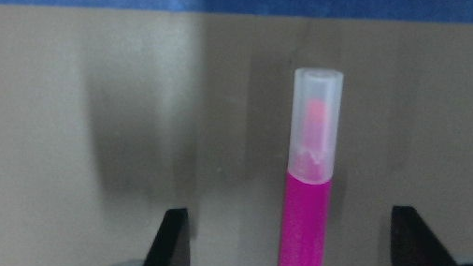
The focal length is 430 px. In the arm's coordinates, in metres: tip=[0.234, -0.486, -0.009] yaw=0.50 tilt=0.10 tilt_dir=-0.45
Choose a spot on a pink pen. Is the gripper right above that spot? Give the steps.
Pink pen: at (318, 86)
Spot straight below the gripper: (288, 225)
Error right in the image ≈ 0.009 m
Error up in the image ≈ 0.054 m
Image right, in the arm's axes = (cos(yaw), sin(yaw)) = (cos(0.50), sin(0.50)) = (0.878, 0.479)
Image up, in the arm's axes = (-sin(yaw), cos(yaw)) = (-0.479, 0.878)
Move = error right * image right + error up * image up = 0.009 * (0.878, 0.479) + 0.054 * (-0.479, 0.878) = (-0.018, 0.052) m
Goal = tip + move = (0.234, -0.486) + (-0.018, 0.052) = (0.216, -0.434) m
Length of the move = sqrt((-0.018)^2 + 0.052^2) = 0.055 m
Lined up (within 0.02 m)? 0.055 >= 0.02, so no
